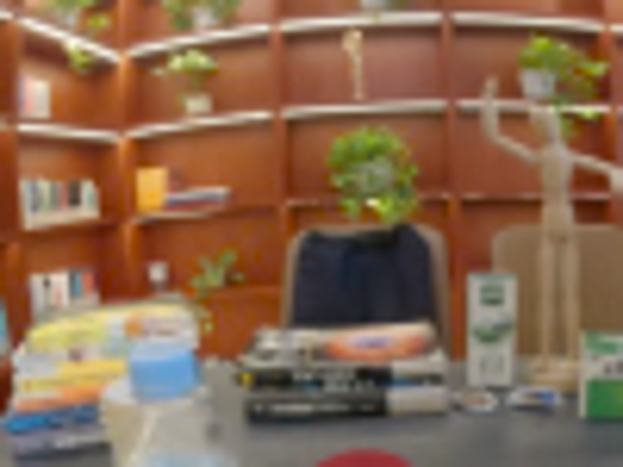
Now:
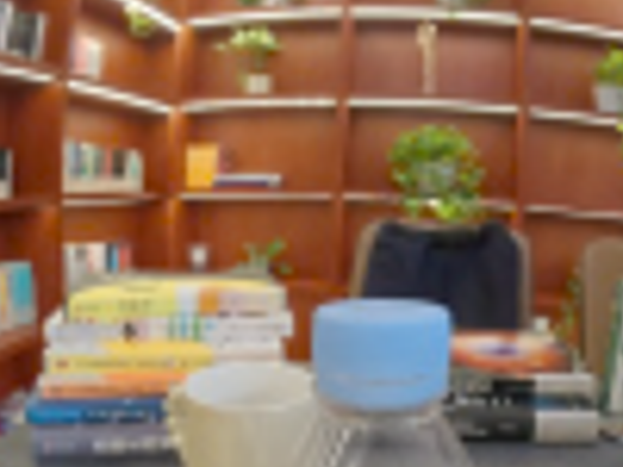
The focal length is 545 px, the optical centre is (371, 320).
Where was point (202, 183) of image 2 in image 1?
[153, 204]
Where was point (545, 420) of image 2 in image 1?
[398, 397]
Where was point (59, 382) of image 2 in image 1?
[26, 400]
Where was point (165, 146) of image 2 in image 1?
[116, 173]
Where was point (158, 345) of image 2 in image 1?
[97, 364]
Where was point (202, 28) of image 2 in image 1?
[140, 56]
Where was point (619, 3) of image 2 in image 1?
out of view
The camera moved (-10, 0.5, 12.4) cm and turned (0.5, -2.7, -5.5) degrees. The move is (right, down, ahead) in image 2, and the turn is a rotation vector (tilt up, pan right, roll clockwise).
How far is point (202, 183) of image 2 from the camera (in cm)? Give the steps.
In image 1: (153, 204)
Lens distortion: too large to triangulate
Depth by eye ≈ 247.3 cm
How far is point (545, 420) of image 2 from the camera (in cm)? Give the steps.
In image 1: (398, 397)
Lens distortion: too large to triangulate
Depth by eye ≈ 43.8 cm
